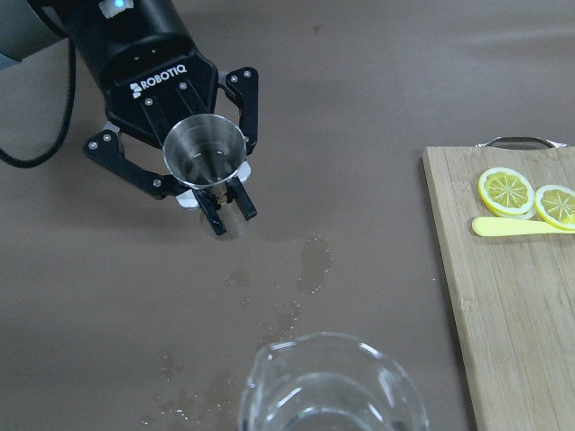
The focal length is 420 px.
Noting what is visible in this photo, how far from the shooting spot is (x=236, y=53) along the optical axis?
56.0 cm

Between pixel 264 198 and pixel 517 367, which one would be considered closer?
pixel 517 367

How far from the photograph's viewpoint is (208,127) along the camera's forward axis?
0.25 meters

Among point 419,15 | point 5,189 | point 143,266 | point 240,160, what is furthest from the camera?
point 419,15

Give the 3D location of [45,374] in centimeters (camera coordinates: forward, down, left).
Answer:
(37.0, 14.1, 21.5)

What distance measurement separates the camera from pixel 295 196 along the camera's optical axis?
18.23 inches

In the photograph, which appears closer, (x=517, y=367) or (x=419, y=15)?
(x=517, y=367)

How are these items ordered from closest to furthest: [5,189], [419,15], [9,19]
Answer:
[9,19] < [5,189] < [419,15]

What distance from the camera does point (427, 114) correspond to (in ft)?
1.72

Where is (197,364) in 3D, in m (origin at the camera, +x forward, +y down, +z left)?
(0.379, 0.135, 0.082)

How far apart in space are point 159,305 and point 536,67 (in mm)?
572

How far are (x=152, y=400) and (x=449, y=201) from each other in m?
0.35

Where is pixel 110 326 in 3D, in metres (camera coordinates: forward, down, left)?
(0.391, 0.104, 0.166)

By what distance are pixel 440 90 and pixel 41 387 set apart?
0.55 m

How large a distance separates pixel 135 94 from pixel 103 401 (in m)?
0.26

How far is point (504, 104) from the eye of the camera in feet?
1.75

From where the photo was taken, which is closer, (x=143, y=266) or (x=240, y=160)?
(x=240, y=160)

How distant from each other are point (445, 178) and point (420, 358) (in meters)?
0.20

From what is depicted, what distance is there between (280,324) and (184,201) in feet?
0.58

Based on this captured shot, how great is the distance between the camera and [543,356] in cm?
37.5

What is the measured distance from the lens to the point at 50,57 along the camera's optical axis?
1.788 feet

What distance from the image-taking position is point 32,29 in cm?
32.5

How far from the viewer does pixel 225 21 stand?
1.933ft
